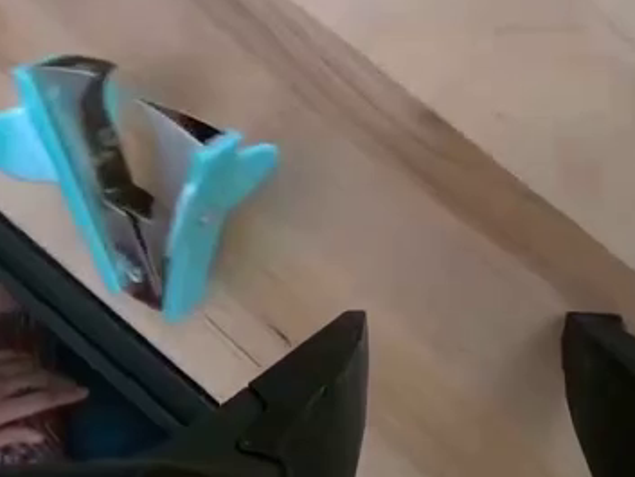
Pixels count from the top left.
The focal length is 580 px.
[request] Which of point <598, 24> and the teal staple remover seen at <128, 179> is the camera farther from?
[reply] teal staple remover seen at <128, 179>
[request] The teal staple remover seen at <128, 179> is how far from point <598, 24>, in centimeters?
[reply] 9.5
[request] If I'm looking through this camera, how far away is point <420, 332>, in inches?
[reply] 4.9
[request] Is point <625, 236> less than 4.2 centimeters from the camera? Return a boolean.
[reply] false
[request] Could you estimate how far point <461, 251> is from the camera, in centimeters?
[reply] 11.4
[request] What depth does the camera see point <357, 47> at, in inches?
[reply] 4.3
